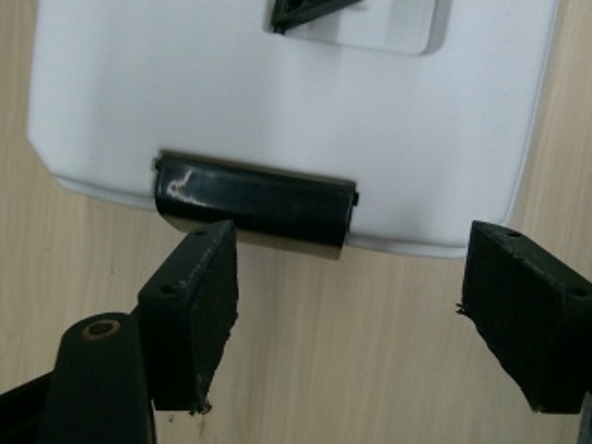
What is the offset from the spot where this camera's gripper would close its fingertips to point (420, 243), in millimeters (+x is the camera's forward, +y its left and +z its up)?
(22, -27, 0)

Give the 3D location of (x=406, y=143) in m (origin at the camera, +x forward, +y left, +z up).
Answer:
(0.132, -0.037, 0.026)

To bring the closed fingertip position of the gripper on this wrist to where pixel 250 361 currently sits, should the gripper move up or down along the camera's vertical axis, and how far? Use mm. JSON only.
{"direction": "down", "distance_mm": 95}

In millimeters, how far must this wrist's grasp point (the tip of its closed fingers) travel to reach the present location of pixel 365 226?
25

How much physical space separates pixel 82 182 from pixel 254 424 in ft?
0.745

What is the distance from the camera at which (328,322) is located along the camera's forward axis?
0.287m

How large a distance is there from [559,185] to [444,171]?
0.182 meters

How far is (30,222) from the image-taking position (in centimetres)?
31.3

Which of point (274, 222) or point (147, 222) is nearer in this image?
point (274, 222)

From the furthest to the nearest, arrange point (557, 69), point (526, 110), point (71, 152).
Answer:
1. point (557, 69)
2. point (71, 152)
3. point (526, 110)

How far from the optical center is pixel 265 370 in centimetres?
29.5

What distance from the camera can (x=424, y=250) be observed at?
139mm

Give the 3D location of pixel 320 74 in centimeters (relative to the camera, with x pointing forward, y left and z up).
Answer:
(13.4, -0.8, 4.9)

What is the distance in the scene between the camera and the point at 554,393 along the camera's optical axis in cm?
7.3

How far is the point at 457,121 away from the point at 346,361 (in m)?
0.207

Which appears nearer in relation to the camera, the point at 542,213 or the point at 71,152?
the point at 71,152

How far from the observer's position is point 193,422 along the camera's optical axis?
30.5 centimetres

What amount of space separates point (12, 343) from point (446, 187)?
34.7cm

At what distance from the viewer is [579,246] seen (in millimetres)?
260

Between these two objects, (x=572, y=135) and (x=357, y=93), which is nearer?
(x=357, y=93)

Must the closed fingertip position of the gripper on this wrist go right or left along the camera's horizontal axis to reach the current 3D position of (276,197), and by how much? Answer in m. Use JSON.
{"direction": "left", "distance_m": 0.022}

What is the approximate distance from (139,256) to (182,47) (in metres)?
0.199

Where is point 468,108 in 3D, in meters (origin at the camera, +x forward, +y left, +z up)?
(0.129, -0.057, 0.037)

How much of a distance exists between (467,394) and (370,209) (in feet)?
0.698

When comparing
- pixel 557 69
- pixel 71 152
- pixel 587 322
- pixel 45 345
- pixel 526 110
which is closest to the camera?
pixel 587 322

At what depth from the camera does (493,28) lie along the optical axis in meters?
0.126

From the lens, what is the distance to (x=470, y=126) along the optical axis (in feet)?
0.424
